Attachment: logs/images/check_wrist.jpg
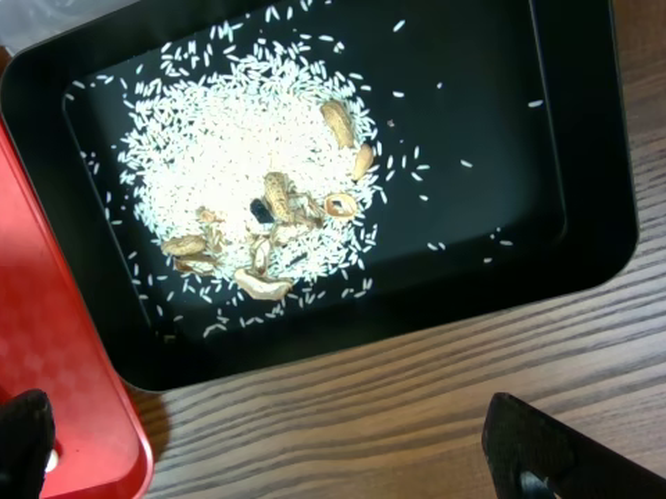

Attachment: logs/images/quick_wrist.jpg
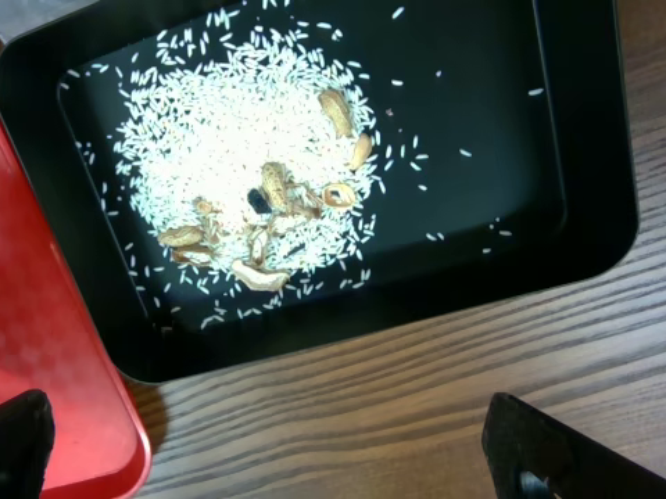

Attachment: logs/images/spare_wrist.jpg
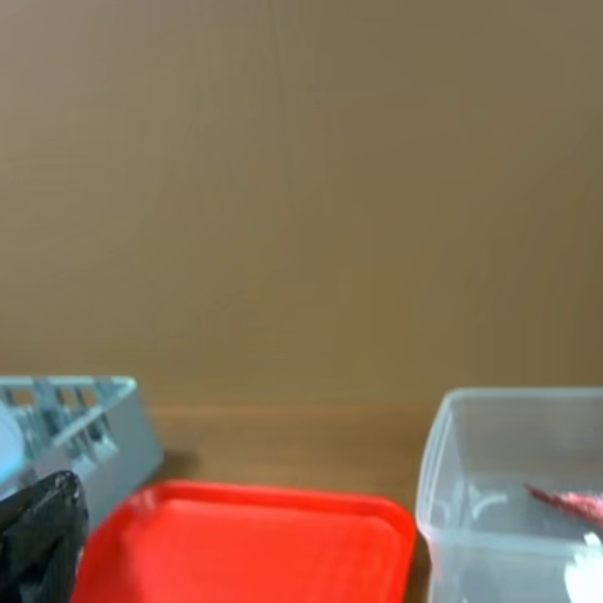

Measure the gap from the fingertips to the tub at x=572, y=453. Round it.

About 43 centimeters

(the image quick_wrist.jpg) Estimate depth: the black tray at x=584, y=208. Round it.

About 23 centimeters

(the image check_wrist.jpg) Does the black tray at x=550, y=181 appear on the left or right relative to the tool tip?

Right

